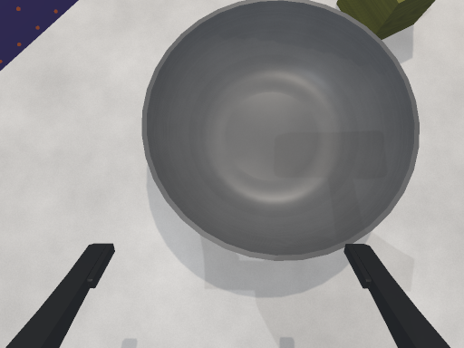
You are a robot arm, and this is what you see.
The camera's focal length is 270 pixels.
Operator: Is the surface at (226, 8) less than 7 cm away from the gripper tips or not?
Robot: No
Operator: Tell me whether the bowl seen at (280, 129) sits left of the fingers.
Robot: No
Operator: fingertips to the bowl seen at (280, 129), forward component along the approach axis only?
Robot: 11.1 cm
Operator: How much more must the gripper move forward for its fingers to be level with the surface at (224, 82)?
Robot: 13.0 cm
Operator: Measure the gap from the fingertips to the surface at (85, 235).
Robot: 13.5 cm
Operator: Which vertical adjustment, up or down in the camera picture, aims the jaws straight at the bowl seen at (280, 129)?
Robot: Up
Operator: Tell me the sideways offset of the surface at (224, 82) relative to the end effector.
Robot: Left: 0.4 cm
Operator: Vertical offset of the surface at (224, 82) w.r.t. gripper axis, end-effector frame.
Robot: Up: 4.2 cm
